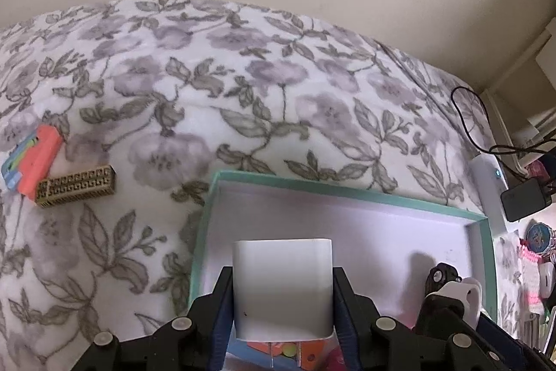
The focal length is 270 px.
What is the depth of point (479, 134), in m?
0.343
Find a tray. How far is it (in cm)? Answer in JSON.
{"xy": [342, 193], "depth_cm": 20.7}
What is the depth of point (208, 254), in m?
0.186
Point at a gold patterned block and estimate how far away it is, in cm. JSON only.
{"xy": [76, 192], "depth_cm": 16.5}
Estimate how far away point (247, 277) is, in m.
0.102
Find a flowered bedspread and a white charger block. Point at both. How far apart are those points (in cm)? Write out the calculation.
Flowered bedspread: pixel (195, 83), depth ≈ 23.7 cm
White charger block: pixel (282, 290), depth ≈ 10.1 cm
Offset across the image ≈ 17.9 cm
Depth offset = 23.7 − 10.1 = 13.6 cm
Straight-line distance = √(offset across the image² + depth offset²) = √(17.9² + 13.6²) = 22.5 cm
